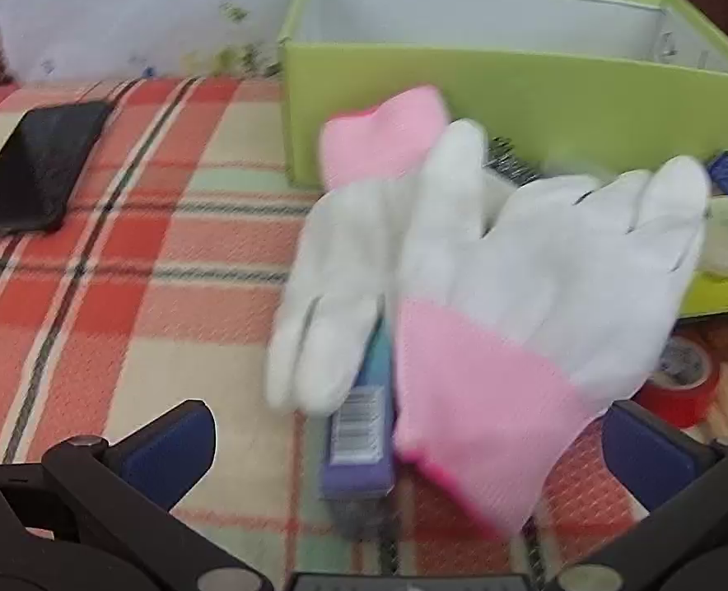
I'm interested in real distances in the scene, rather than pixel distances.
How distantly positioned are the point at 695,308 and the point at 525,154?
0.438 ft

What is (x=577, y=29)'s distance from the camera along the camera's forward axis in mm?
414

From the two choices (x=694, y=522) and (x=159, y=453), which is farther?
(x=159, y=453)

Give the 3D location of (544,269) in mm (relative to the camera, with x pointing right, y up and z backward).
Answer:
(60, 8, -199)

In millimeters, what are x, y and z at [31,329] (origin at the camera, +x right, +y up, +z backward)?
(-161, -19, -266)

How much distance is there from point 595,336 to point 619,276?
2.3 cm

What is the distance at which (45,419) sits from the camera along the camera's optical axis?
23.3 centimetres

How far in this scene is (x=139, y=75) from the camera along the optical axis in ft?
1.524

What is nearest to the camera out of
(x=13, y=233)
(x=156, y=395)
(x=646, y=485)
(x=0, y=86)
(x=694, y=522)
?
(x=694, y=522)

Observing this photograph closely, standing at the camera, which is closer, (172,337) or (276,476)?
(276,476)

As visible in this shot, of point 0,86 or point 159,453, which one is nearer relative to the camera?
point 159,453

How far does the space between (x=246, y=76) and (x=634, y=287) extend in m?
0.377

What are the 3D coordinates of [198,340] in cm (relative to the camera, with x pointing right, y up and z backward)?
(-7.4, -2.0, -26.6)

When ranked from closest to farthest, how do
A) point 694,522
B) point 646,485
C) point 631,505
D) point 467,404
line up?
1. point 694,522
2. point 646,485
3. point 467,404
4. point 631,505

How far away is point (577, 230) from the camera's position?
0.202 m

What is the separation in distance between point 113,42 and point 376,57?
0.285 metres

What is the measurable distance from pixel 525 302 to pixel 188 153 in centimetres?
25.2

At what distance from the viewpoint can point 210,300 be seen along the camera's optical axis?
282 mm

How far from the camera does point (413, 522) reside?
208 millimetres

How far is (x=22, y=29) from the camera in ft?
1.398

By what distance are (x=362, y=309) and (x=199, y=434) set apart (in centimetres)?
10.1

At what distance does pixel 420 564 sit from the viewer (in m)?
0.197

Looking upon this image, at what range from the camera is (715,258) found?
231mm
